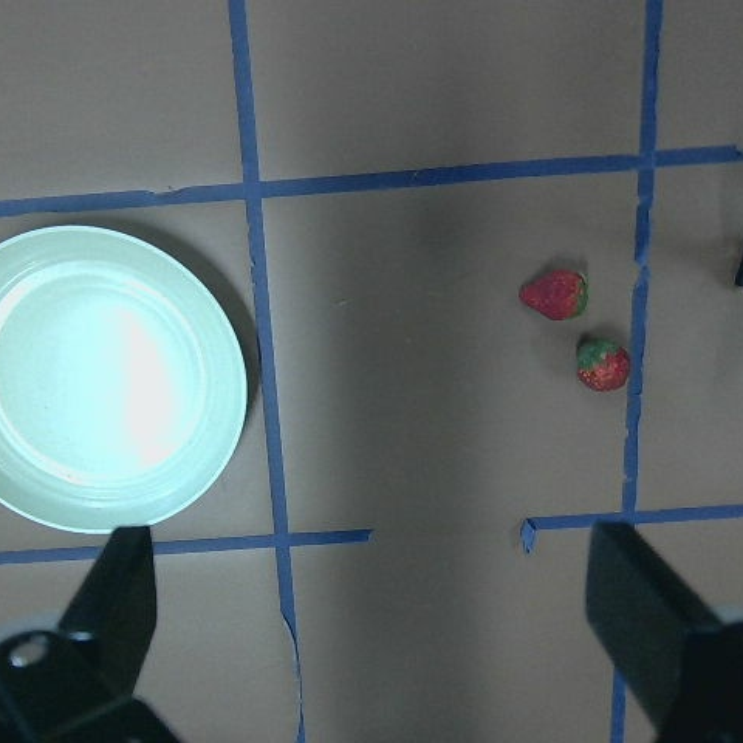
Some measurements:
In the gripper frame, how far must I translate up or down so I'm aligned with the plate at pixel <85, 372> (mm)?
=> Down: 27 millimeters
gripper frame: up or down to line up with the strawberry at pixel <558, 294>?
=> Up
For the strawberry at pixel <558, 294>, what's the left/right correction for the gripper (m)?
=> Right: 0.124 meters
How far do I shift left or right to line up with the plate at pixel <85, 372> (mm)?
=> Left: 166 millimeters
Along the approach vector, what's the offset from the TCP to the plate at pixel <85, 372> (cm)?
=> 30.1 centimeters
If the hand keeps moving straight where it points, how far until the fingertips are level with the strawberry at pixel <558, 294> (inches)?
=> 11.2 inches
